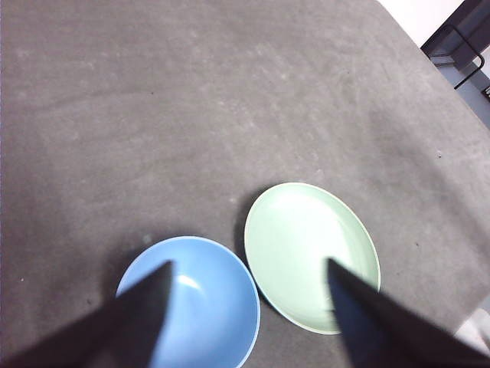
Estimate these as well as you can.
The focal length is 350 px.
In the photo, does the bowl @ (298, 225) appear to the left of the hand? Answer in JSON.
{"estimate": false}

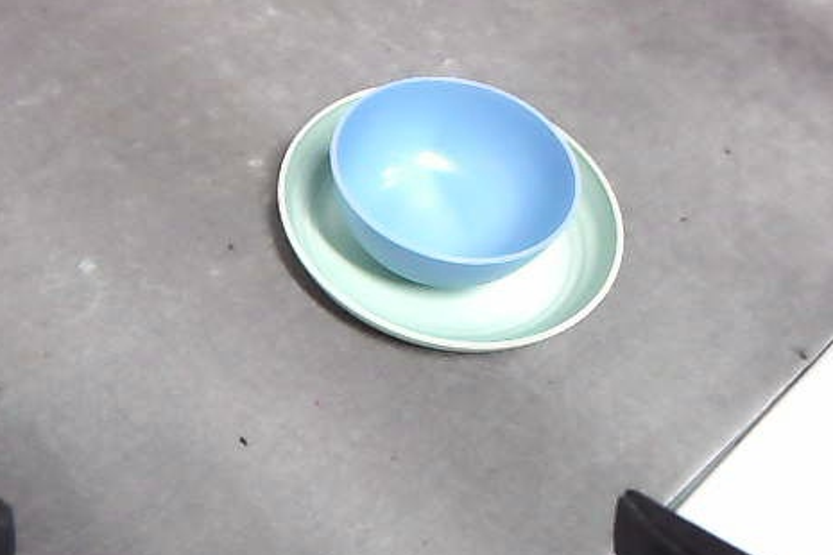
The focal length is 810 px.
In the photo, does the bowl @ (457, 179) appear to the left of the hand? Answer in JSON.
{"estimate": false}

